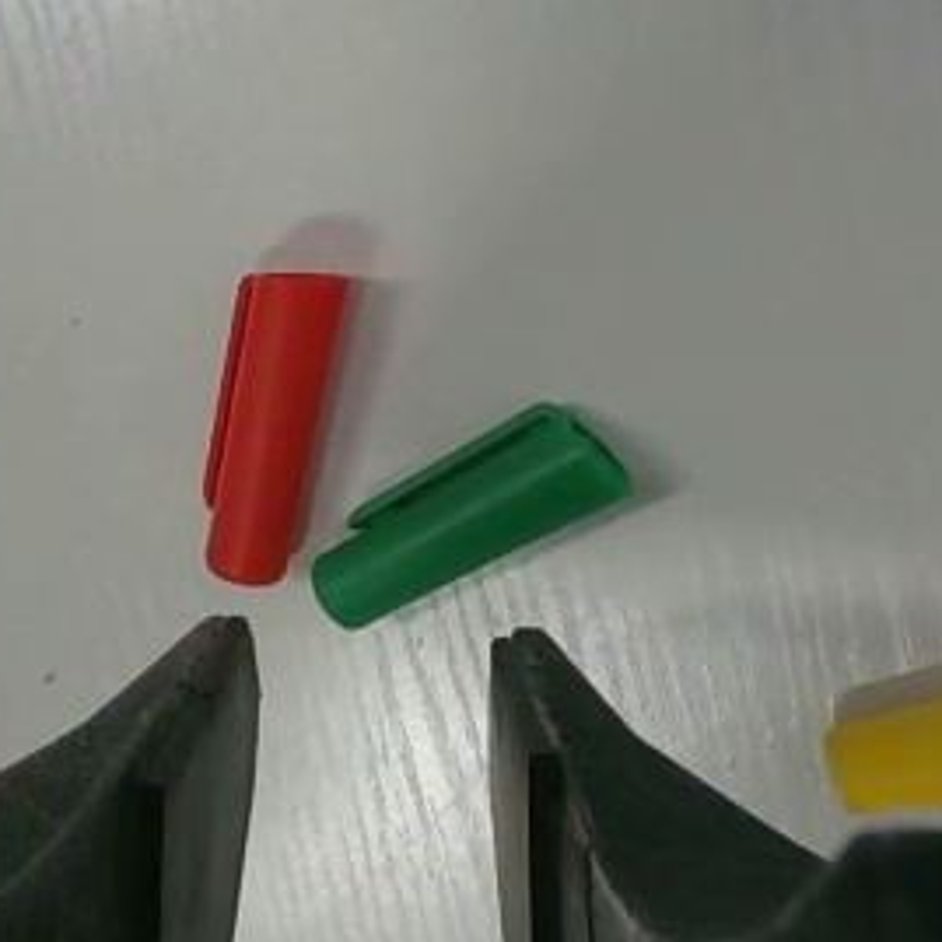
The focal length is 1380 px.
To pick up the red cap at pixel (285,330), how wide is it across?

0.013 m

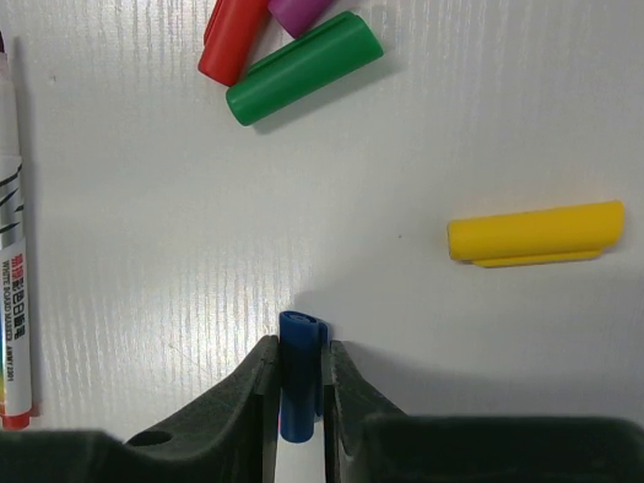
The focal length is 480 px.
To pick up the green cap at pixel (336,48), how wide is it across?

0.014 m

